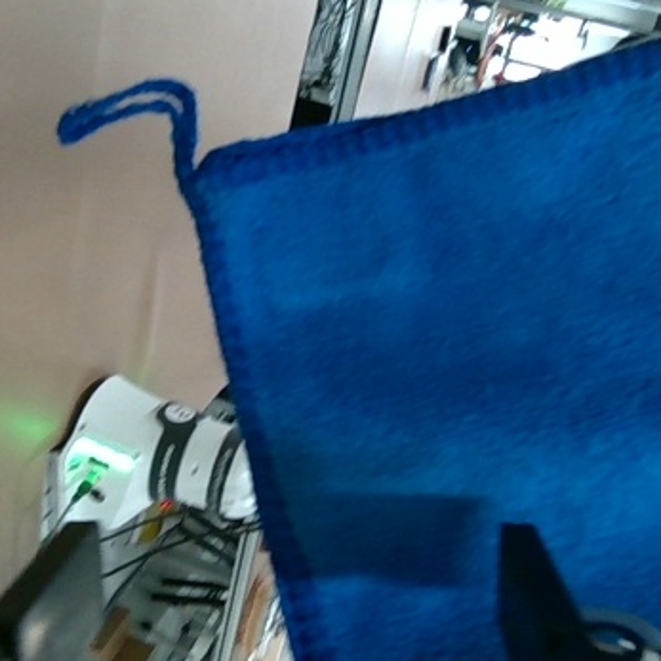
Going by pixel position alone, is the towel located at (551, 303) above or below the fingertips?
above
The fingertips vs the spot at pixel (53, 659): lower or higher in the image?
higher
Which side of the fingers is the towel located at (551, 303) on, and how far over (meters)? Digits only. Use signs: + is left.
-0.055
